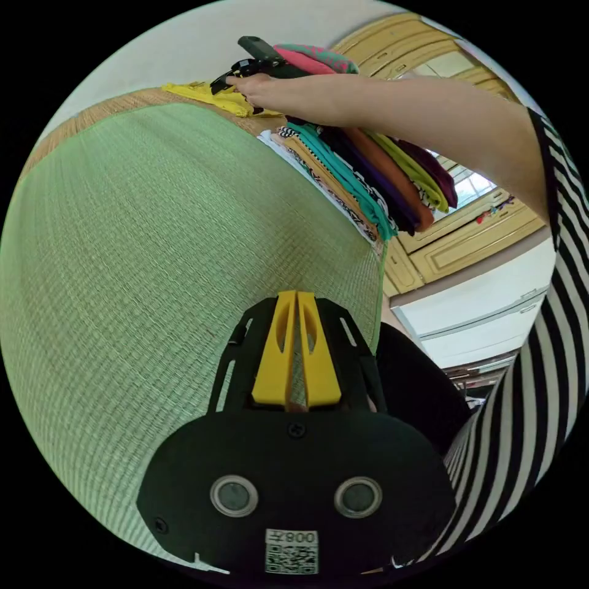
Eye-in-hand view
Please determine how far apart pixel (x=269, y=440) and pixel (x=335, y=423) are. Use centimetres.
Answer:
2 centimetres.
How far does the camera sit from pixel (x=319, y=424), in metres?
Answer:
0.05 metres.
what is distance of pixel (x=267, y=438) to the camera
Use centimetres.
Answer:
4 centimetres.
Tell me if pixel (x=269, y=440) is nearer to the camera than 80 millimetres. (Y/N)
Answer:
Y.
